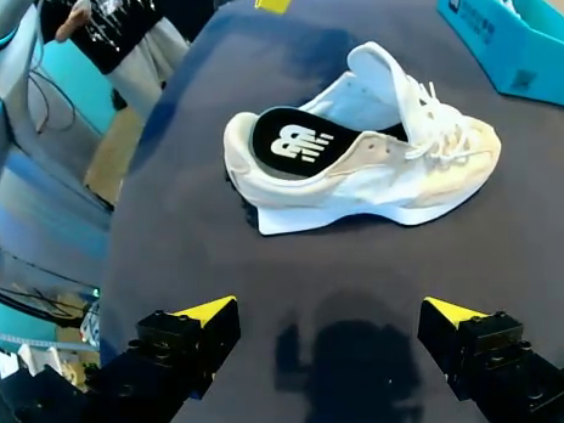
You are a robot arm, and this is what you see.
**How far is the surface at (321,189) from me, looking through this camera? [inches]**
7.6 in

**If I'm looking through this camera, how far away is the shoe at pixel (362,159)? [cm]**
17.4 cm

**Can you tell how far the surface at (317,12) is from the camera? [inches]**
18.9 in

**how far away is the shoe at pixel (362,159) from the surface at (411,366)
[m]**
0.195 m

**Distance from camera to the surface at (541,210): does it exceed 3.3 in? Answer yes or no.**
Yes

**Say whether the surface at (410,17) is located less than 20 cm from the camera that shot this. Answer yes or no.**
No

